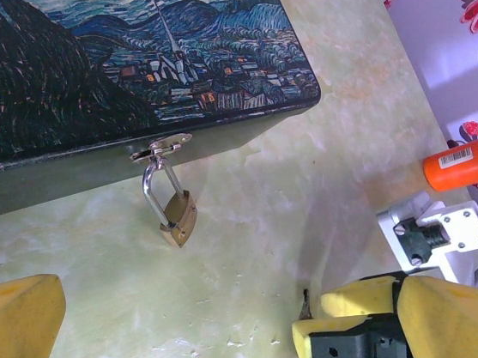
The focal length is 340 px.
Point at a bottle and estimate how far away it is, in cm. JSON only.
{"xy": [468, 162], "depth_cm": 42.3}
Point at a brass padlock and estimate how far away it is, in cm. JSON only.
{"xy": [177, 220], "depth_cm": 20.5}
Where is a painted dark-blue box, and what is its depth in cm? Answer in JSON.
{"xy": [81, 63], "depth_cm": 13.6}
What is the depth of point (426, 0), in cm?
60.3
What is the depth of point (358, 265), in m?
0.33
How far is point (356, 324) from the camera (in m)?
0.20
